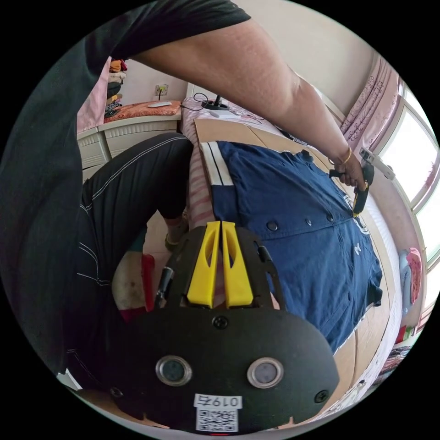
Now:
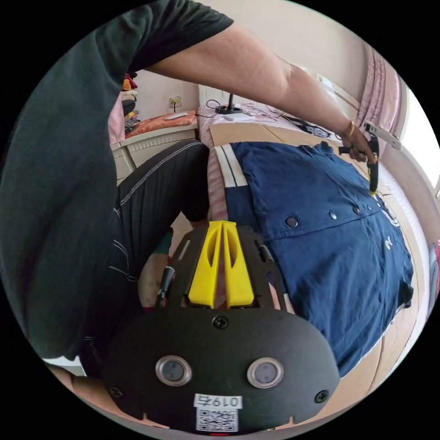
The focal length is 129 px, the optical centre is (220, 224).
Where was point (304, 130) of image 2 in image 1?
[286, 136]
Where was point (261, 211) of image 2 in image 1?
[245, 212]
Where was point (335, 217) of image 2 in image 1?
[310, 223]
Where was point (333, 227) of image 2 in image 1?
[308, 232]
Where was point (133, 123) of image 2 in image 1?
[114, 107]
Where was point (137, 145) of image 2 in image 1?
[114, 132]
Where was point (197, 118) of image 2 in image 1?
[181, 109]
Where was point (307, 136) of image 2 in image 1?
[289, 143]
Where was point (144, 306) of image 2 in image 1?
[120, 309]
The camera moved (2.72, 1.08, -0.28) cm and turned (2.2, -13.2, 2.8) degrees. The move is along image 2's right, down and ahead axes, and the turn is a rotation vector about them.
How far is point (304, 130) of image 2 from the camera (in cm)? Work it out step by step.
Same point in image 1: (286, 136)
Lens distortion: too large to triangulate
Estimated depth ≈ 71.4 cm
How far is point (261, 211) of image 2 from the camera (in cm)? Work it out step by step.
Same point in image 1: (245, 212)
Lens distortion: small
Without the rotation = (245, 212) rotated by (-2.2, 13.2, -2.8) degrees = (277, 214)
Parallax in x = 277 - 261 = 16 px
Pixels from centre = 277 - 220 = 57 px
Depth = (focal length * move right - pixels from centre * move ahead) / parallax = (129 * 2.72 - 57 * (-0.28)) / 16 = (350.88 - (-15.96)) / 16 = 366.84 / 16 = 22.9 cm
